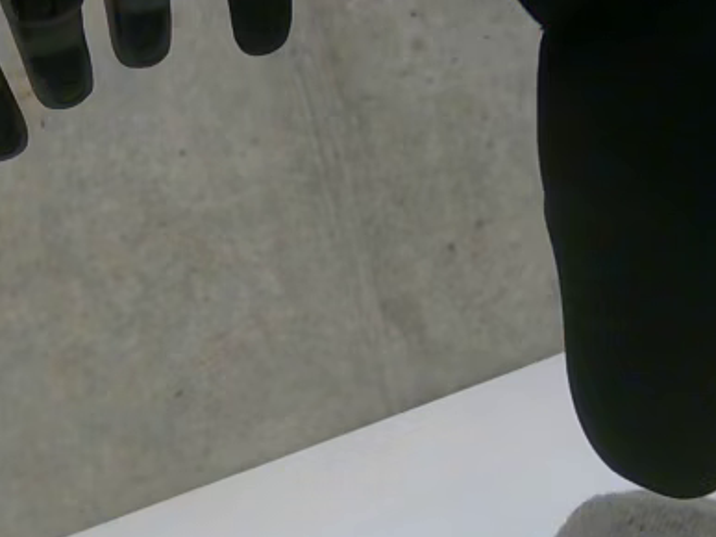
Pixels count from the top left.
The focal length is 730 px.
- I want to know how far the surface at column 533, row 178 is from the camera. Round it.
- 31 in
- What distance separates the surface at column 60, row 134 from the camera? Round it.
- 25 in
- How far is it from the surface at column 43, row 324 over to the surface at column 533, row 178? Round it.
- 20 in
- Which of the surface at column 494, row 263 and the surface at column 43, row 324 is the camera farther from?
- the surface at column 494, row 263
- Find out if the surface at column 317, row 41 is farther than 19 in from the camera
True or false?
- true
- Is the separation between the surface at column 17, row 404 and the camera under 20 in? True or false?
- false
- How far off is the surface at column 121, row 523 from whoever took this picture? Round it.
- 26 in
